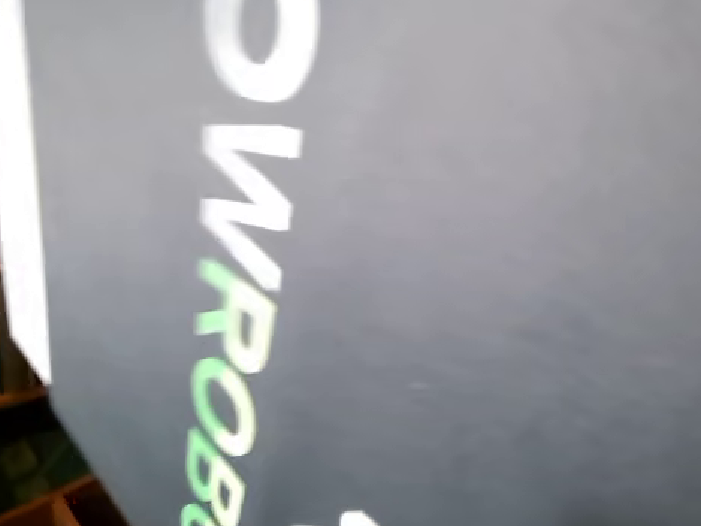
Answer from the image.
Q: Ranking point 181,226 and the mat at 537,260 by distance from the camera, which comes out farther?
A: Point 181,226.
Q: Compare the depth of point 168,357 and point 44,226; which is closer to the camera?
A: Point 168,357 is nearer.
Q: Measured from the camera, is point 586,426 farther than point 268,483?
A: no
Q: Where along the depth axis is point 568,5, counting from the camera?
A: Close to 90 mm.
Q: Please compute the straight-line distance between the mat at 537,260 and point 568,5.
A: That's roughly 43 mm.
